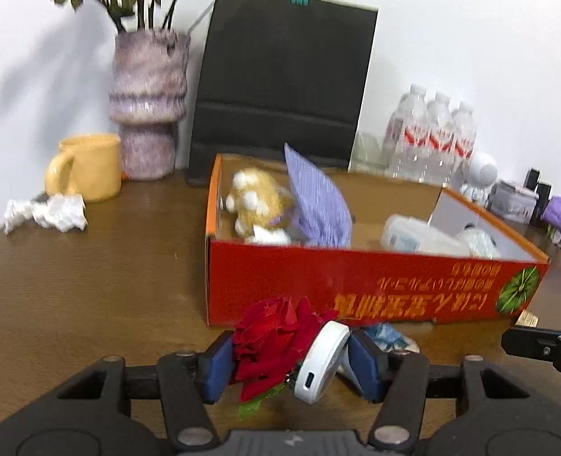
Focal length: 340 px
> Which would the camera see as farther away: the surface at (401, 402) or the surface at (552, 275)?
the surface at (552, 275)
> Check whether the camera can see a vase. Answer yes or no.
yes
